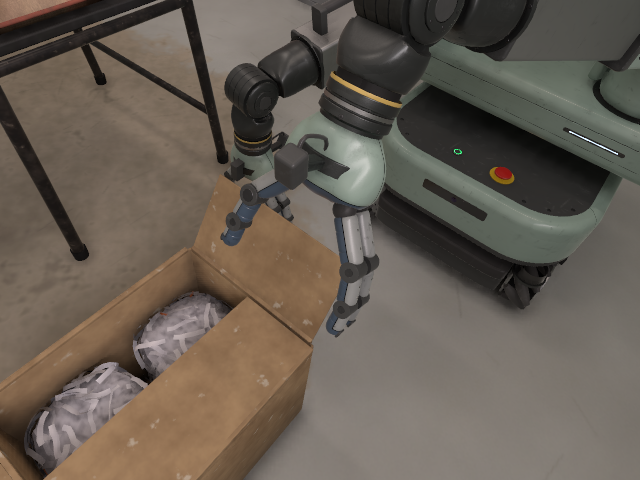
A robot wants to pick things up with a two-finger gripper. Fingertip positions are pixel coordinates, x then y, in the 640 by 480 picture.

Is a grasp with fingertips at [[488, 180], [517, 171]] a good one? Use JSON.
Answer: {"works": true}

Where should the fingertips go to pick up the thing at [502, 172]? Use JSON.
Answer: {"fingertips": [[488, 169], [516, 181]]}

